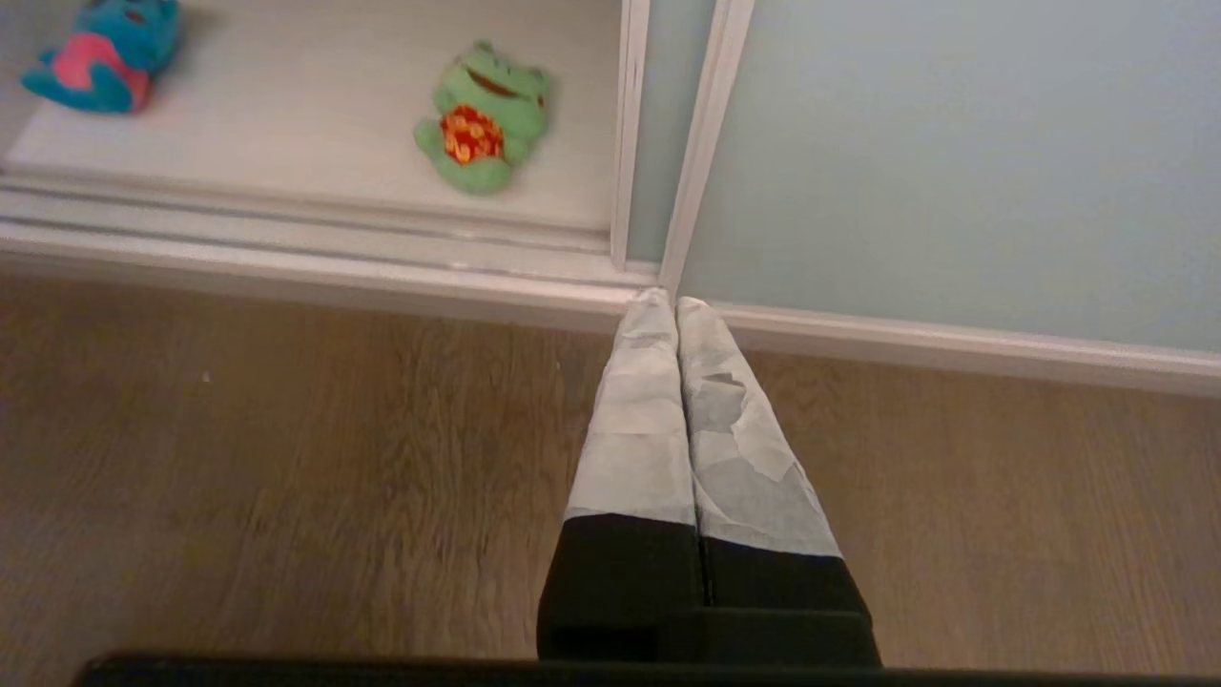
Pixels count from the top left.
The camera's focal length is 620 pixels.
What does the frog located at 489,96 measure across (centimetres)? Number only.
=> 12.7
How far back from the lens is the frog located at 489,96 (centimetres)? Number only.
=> 68.5
